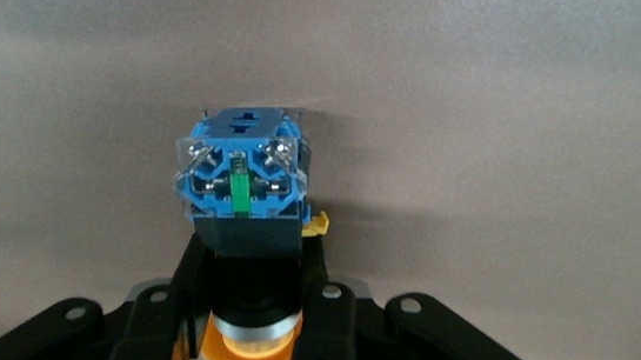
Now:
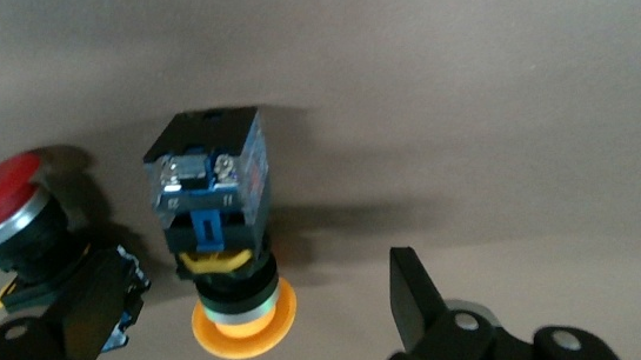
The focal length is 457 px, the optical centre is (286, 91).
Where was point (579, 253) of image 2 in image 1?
out of view
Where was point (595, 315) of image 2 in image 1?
out of view
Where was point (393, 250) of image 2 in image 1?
on the gripper
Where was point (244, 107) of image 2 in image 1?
out of view
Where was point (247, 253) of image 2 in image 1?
moved
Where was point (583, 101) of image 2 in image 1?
out of view
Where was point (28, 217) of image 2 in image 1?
out of view
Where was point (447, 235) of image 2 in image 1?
out of view
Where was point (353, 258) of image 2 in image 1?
out of view
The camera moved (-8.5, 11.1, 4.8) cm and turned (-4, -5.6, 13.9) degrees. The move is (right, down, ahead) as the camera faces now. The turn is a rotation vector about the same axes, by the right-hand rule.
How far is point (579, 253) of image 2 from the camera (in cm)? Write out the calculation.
Same point in image 1: out of view, so can't triangulate
Depth ≈ 16.7 cm
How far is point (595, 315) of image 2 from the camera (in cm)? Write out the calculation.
Same point in image 1: out of view, so can't triangulate
Depth ≈ 17.7 cm
